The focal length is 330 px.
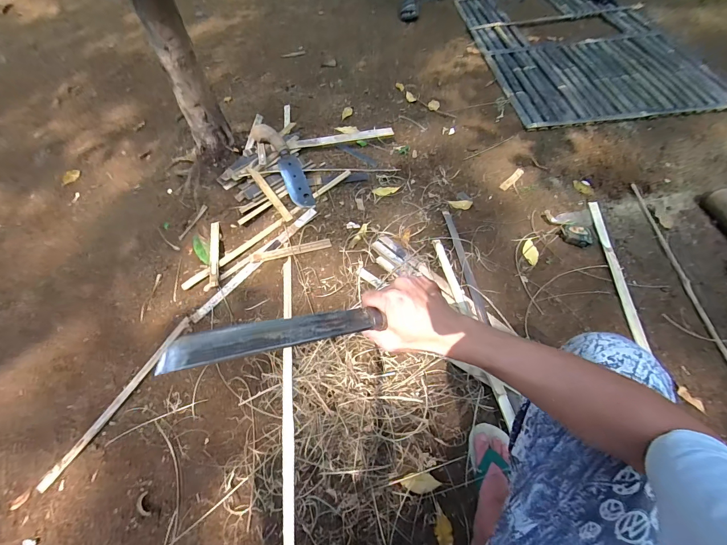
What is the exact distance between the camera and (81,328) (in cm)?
99.9

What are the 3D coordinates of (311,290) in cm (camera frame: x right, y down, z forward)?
(-15.1, 5.3, 97.7)

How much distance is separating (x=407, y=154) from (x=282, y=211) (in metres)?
0.58

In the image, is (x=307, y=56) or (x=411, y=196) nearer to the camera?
(x=411, y=196)

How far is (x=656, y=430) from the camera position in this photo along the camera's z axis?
0.30 meters

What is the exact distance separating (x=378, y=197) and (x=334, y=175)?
0.578 ft

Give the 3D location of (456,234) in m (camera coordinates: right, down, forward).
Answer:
(0.298, -0.123, 1.067)

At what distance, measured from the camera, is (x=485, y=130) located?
1437mm

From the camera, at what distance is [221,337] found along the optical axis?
32.1 cm

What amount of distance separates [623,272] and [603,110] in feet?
3.08

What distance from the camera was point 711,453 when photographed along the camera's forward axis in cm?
27.0

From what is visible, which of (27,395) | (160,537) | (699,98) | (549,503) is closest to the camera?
(549,503)

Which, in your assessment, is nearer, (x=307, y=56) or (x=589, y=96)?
(x=589, y=96)

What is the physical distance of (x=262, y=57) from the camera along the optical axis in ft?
6.89

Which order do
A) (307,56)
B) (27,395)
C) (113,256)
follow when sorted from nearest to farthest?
(27,395), (113,256), (307,56)

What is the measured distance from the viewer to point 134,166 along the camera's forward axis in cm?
143.7

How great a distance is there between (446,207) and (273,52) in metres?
1.75

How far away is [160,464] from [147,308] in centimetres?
44.9

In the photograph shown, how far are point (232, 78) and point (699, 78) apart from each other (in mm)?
2321

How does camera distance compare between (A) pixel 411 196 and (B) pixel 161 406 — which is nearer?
(B) pixel 161 406

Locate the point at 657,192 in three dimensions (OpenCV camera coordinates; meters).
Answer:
(1.037, -0.281, 1.176)

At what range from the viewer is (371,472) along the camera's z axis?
2.336ft

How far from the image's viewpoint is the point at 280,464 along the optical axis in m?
0.73
